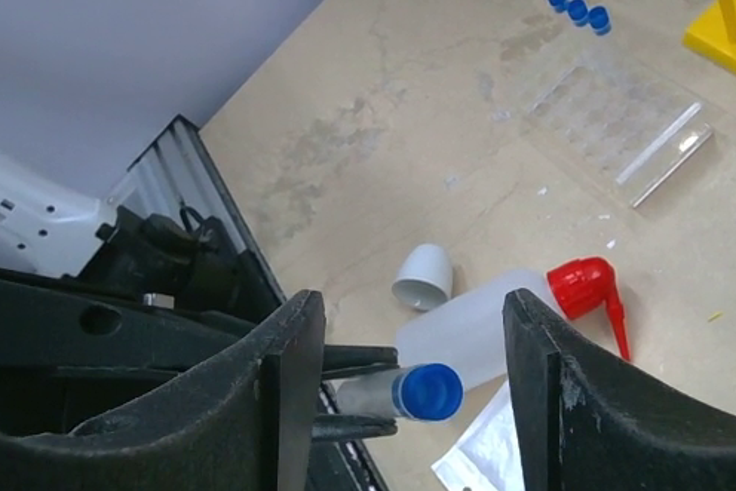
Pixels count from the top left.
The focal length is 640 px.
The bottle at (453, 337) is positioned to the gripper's right.
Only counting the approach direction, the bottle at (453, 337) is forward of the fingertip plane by 12.4 cm.
